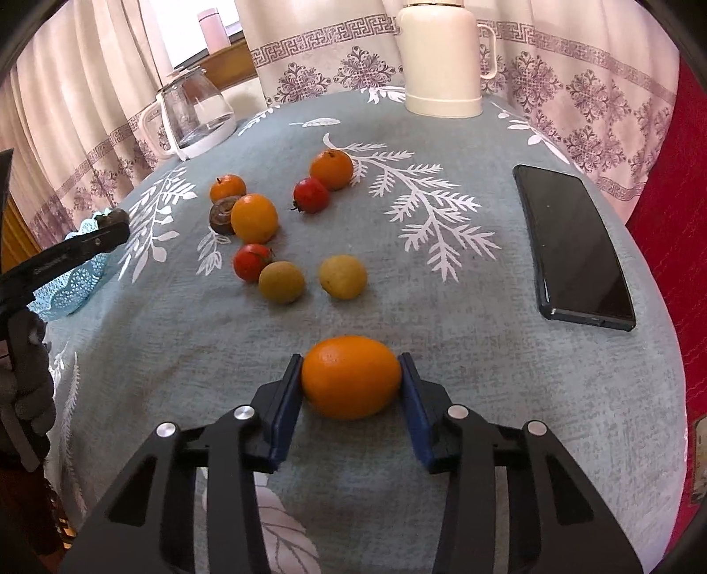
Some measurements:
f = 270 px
The estimated distance from the black phone at (572, 247) to the oval orange at (351, 375) is 6.6 in.
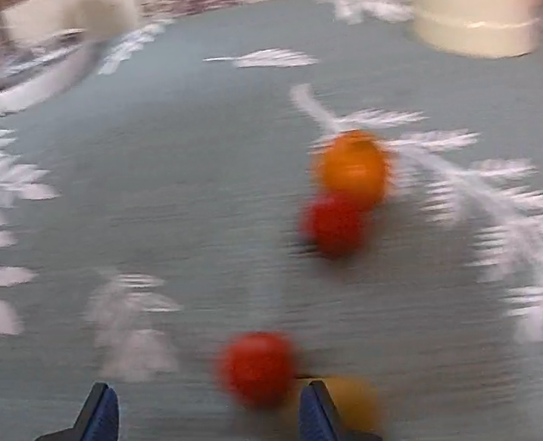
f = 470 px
The estimated distance from the spot at (358, 275) to the red fruit at (257, 370) is 2.7 in.
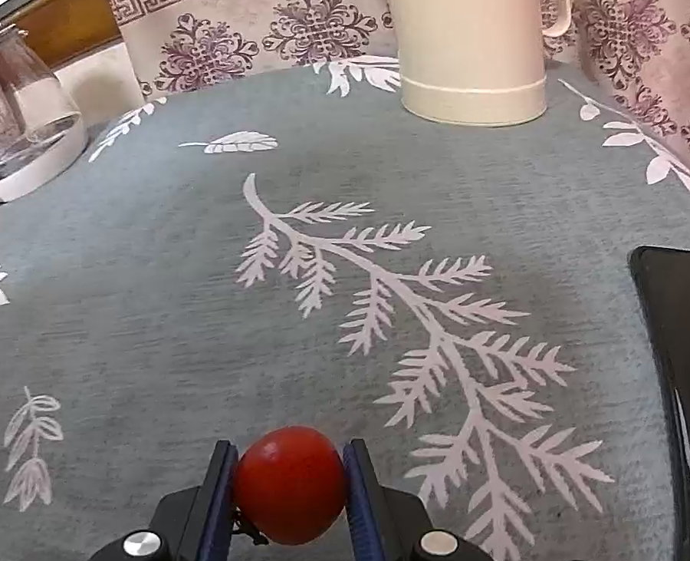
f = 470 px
The estimated distance from the small red tomato at (290, 494) to the spot at (356, 90) is 15.8 in.
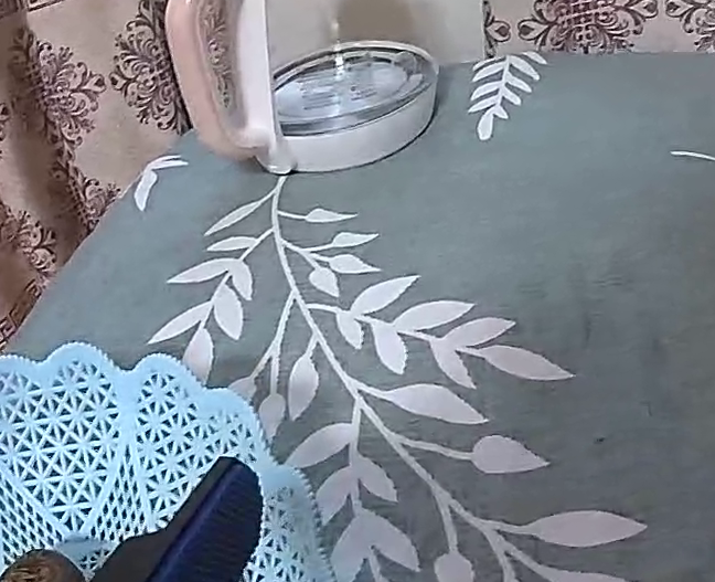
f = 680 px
The estimated distance from the spot at (17, 578) to the basket at (9, 437) is 2.7 in.
